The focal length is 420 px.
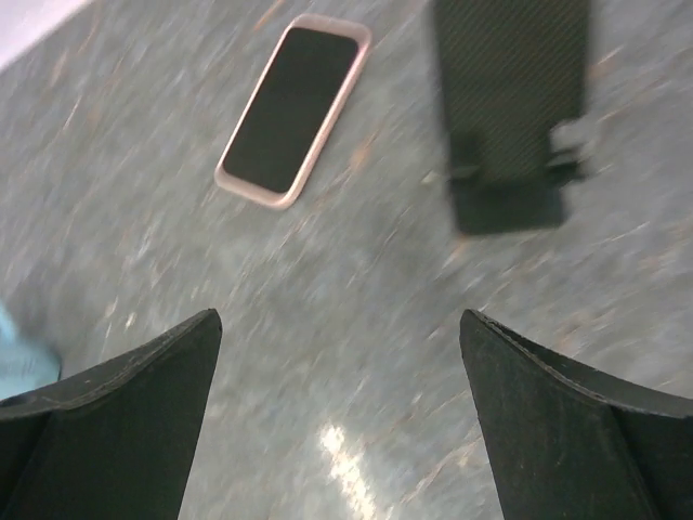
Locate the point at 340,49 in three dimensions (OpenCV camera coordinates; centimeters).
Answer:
(-0.3, -16.6, 33.0)

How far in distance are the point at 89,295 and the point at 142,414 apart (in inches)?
12.98

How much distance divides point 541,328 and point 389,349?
9.6cm

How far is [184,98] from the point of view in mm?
383

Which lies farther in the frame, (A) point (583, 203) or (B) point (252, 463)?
(B) point (252, 463)

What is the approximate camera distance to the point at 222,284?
1.086 ft

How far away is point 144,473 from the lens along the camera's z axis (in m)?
0.093

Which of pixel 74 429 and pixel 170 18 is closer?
pixel 74 429

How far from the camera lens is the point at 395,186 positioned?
0.305 metres

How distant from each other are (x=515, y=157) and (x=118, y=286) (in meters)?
0.326

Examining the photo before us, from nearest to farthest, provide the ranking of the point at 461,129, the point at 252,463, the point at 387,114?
1. the point at 461,129
2. the point at 252,463
3. the point at 387,114

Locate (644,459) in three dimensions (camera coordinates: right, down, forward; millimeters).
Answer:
(42, 28, 59)

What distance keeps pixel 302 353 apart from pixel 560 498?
0.231 meters

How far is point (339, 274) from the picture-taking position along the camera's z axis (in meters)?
0.304

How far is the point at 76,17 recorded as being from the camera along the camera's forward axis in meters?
0.452

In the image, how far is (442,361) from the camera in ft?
0.892

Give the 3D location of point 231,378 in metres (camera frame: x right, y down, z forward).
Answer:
(-0.084, 0.087, 0.313)

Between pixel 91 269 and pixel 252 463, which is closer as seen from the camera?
pixel 252 463

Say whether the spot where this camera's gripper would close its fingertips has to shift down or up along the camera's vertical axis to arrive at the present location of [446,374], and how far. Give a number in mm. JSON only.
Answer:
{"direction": "down", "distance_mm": 51}

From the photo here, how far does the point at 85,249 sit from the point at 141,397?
35.0cm

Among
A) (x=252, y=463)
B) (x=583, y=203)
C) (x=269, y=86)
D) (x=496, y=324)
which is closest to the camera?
(x=496, y=324)

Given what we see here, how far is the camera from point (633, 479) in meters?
0.062

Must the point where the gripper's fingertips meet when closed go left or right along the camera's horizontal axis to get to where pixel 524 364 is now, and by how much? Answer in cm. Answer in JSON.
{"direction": "right", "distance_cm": 4.3}

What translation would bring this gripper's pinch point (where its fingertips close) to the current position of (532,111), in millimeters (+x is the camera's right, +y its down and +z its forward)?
(91, -92, 51)

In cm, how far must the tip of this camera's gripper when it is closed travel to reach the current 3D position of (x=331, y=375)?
15.4

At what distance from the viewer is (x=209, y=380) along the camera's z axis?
139 mm

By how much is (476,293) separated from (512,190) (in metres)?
0.070
